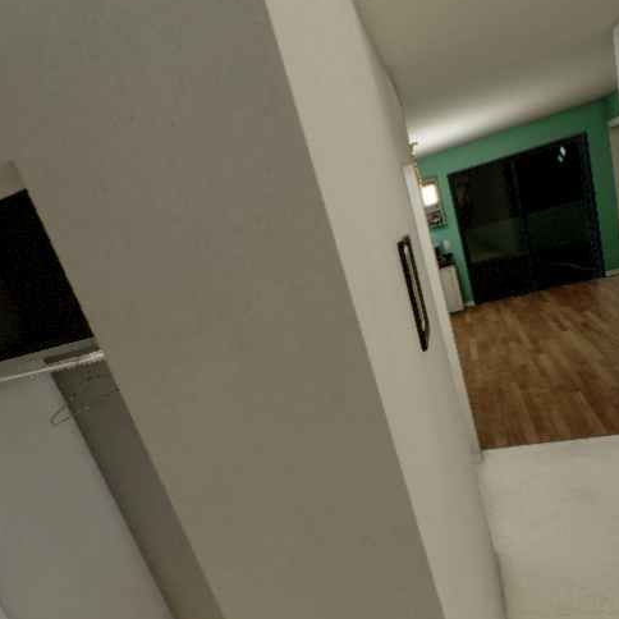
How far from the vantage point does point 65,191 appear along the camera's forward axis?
2.10 feet

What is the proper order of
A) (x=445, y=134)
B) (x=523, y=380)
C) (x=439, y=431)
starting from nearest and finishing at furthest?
(x=439, y=431) → (x=523, y=380) → (x=445, y=134)

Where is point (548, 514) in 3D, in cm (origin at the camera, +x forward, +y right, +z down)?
(218, 137, 118)

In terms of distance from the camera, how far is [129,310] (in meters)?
0.66

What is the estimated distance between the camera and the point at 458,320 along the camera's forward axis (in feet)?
20.3

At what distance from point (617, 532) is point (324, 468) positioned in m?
2.22

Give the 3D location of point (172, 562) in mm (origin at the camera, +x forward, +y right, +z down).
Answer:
(1870, -620, 1157)

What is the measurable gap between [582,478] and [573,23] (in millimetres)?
2542

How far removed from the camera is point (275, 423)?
638 mm

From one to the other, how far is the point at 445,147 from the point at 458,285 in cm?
202

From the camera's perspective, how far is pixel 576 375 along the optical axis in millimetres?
3519

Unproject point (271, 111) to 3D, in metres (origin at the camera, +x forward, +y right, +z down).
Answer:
(0.52, -0.04, -0.24)

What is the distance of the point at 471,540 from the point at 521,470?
5.62 feet

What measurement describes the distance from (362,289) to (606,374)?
3809mm

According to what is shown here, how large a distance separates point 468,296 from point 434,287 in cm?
451

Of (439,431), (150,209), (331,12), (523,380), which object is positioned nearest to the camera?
(150,209)

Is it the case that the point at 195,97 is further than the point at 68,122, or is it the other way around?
the point at 68,122

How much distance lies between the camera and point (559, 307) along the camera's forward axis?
5328mm

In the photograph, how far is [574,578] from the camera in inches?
70.0

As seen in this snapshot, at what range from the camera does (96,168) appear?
2.02 feet

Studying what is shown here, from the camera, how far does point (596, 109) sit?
18.2 ft

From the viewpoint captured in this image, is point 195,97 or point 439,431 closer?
point 195,97

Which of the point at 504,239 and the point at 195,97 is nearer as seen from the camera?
the point at 195,97
